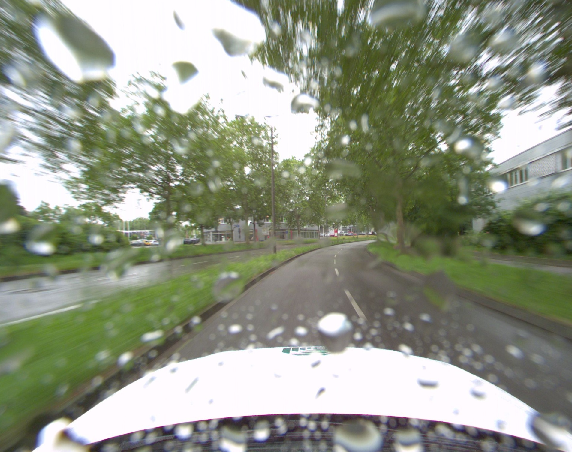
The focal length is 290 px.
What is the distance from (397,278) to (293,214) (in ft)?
181

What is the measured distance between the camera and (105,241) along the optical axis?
105 ft

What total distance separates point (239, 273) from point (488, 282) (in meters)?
7.41

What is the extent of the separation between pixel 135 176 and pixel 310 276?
1747 cm

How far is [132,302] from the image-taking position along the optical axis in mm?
5374

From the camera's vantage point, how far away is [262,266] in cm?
1244

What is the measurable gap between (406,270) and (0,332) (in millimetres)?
12634

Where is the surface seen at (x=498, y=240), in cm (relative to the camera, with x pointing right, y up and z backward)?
(1550, -106, -2027)

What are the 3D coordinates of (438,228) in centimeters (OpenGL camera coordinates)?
(1883, -36, -3478)

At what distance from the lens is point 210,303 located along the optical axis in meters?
6.14

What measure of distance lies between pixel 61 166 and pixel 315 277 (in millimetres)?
14537

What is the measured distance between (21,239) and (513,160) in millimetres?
47981

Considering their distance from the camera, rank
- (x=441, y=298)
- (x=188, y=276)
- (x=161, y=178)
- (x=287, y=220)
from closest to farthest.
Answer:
1. (x=441, y=298)
2. (x=188, y=276)
3. (x=161, y=178)
4. (x=287, y=220)

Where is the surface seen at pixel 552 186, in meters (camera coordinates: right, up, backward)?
(24.79, 3.65, -25.78)

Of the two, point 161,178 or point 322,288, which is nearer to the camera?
point 322,288

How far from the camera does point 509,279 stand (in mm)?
7754

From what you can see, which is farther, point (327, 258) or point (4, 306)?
point (327, 258)

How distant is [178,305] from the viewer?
17.6ft

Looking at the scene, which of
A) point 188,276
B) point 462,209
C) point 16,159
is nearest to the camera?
point 188,276

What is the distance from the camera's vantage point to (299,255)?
79.4 feet

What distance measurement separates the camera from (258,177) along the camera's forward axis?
36.1m

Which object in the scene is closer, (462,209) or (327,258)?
(327,258)

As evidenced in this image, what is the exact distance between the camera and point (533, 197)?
15.7 metres
